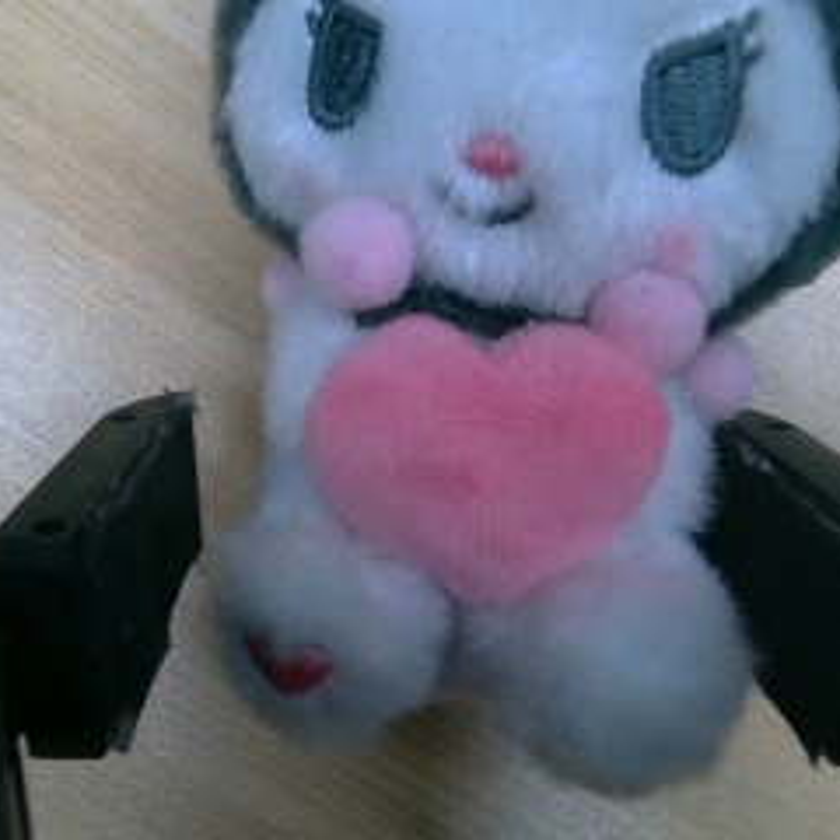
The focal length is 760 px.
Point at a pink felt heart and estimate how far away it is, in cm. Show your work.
Pixel: (484, 446)
Edges: (355, 355), (625, 524)
Size in pixels = √((625 − 355)² + (524 − 355)²) = 319 px
True size ≈ 2.7 cm
Distance from the camera = focal length × true size / size in pixels = 760 × 2.7 / 319 = 6.4 cm
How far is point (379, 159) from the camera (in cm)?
6.9
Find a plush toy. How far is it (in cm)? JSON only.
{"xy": [547, 180], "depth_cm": 6.5}
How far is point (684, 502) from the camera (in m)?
0.064
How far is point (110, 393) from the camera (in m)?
0.112
